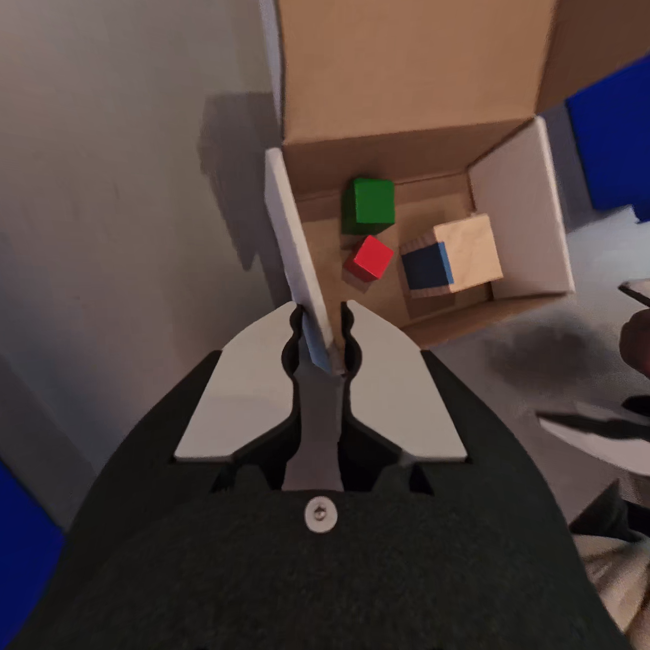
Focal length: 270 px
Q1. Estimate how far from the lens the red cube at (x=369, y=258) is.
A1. About 16.4 centimeters.

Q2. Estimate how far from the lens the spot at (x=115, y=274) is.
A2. About 14.7 centimeters.

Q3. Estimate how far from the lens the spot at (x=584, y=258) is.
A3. About 23.8 centimeters.

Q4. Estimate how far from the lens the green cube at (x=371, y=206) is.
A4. About 15.8 centimeters.

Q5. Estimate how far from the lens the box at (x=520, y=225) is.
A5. About 17.8 centimeters.

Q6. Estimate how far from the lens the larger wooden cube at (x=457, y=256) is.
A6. About 15.7 centimeters.

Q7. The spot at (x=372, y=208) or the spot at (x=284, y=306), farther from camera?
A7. The spot at (x=372, y=208).

